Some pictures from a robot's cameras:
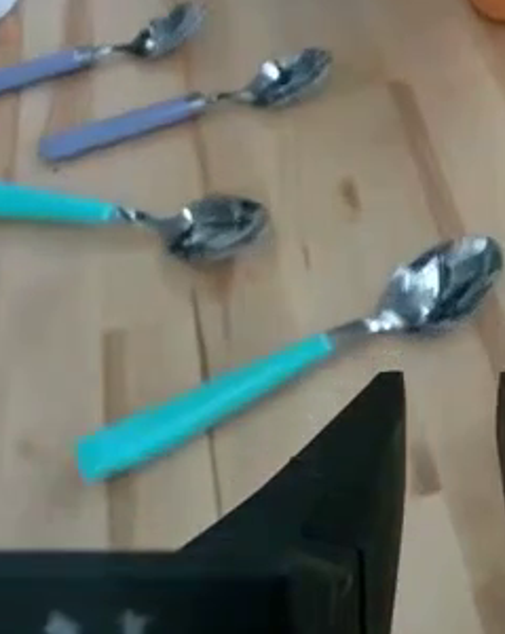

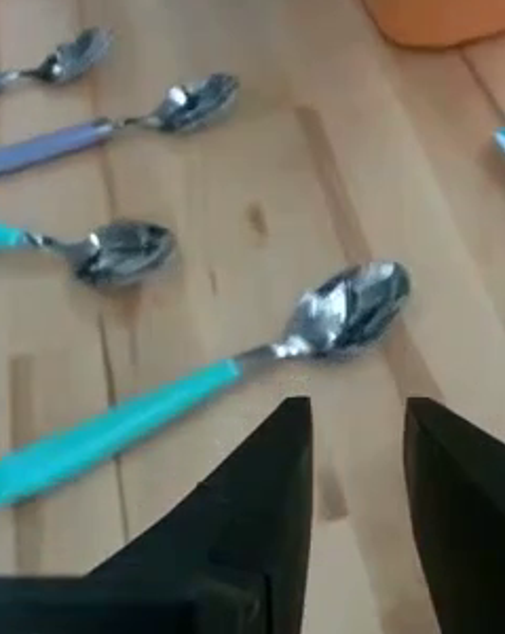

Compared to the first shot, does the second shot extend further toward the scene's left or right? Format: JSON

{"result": "right"}

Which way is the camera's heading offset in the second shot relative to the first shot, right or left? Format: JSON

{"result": "right"}

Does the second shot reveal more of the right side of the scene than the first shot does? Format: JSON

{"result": "yes"}

